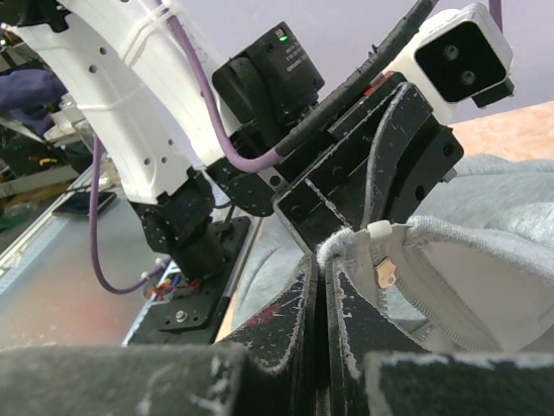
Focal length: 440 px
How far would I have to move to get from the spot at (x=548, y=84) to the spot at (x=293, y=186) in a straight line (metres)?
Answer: about 0.598 m
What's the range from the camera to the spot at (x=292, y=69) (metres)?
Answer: about 0.293 m
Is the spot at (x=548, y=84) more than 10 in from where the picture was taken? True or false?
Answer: true
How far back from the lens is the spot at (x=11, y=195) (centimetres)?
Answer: about 336.7 cm
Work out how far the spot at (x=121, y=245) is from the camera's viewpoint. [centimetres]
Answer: about 77.6 cm
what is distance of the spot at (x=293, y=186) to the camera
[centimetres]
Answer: about 23.4 cm
